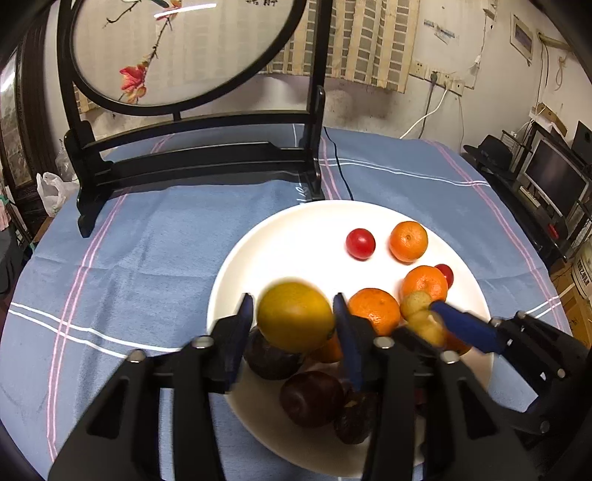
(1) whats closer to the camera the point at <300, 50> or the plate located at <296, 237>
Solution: plate located at <296, 237>
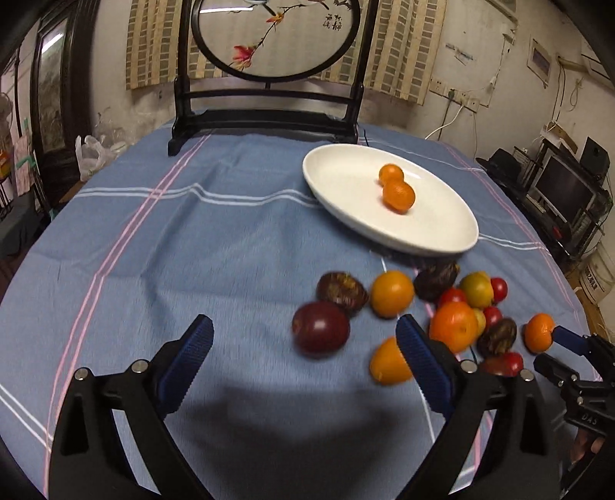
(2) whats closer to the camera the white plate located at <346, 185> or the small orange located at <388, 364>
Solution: small orange
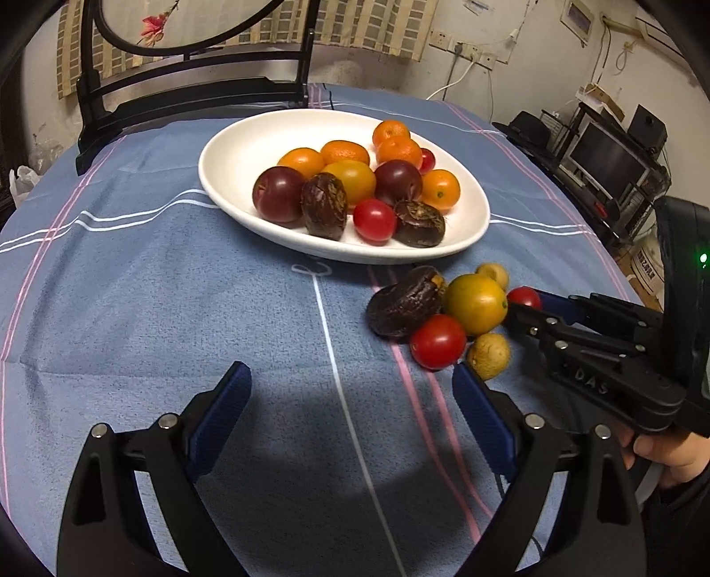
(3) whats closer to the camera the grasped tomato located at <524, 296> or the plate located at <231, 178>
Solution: grasped tomato
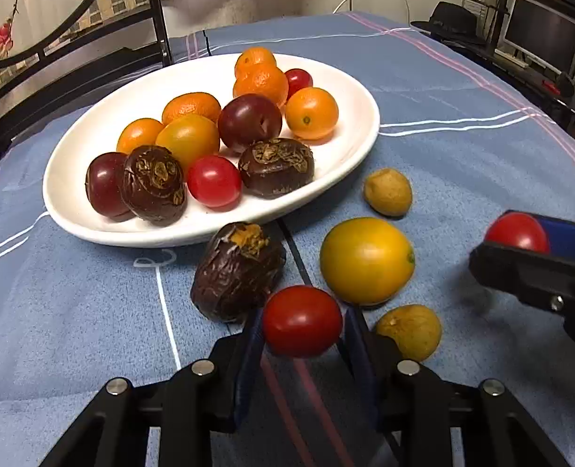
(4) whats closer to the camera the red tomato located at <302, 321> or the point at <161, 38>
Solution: red tomato located at <302, 321>
